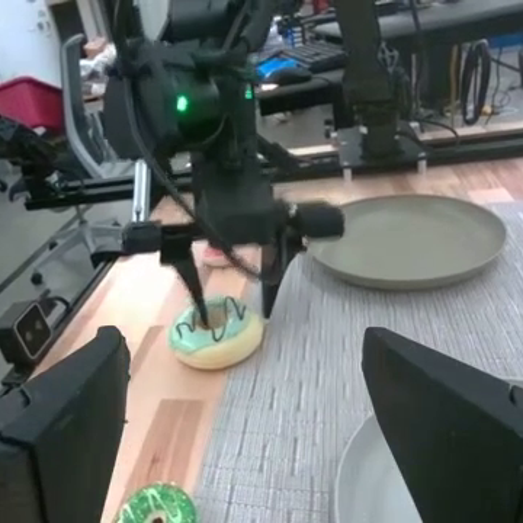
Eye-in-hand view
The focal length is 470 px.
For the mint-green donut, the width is 74 millimetres.
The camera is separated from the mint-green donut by 398 millimetres.
